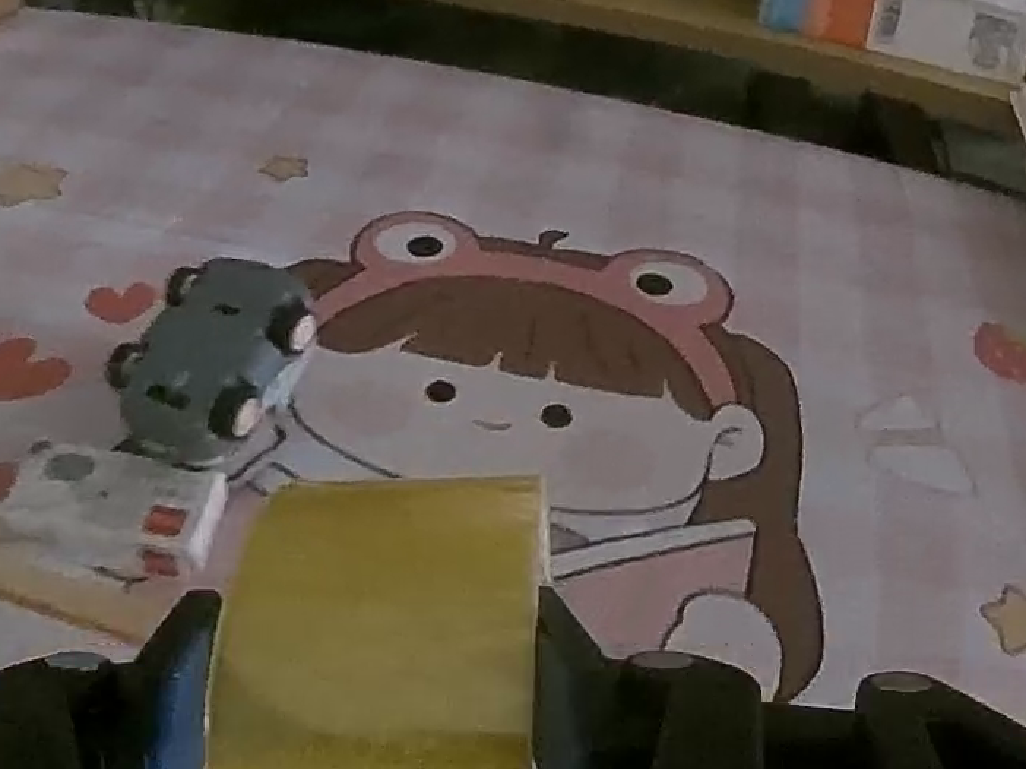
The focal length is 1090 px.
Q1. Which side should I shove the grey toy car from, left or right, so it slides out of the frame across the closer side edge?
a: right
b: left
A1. a: right

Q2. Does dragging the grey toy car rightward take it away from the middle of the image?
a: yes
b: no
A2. b: no

